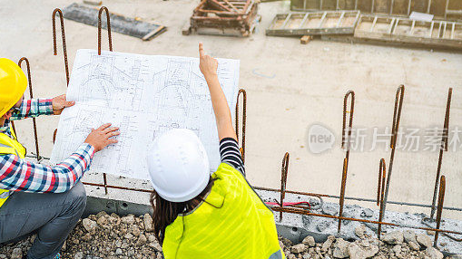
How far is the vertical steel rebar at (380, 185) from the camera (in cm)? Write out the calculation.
Edge pixels: (383, 158), (379, 206)
Real span: about 30.0 cm
Span in pixels = sqrt((383 - 379)^2 + (206 - 158)^2) = 48 px
Focal length: about 590 px
Depth = focal length * real span / span in pixels = 590 * 30.0 / 48 = 368.8 cm
